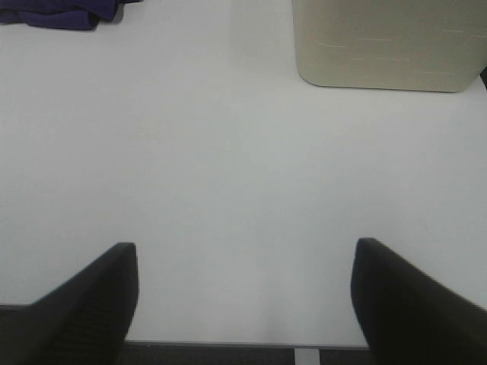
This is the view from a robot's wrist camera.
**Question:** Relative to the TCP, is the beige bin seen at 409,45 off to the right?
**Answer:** Yes.

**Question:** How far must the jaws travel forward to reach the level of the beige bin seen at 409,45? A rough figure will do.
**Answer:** 33 centimetres.

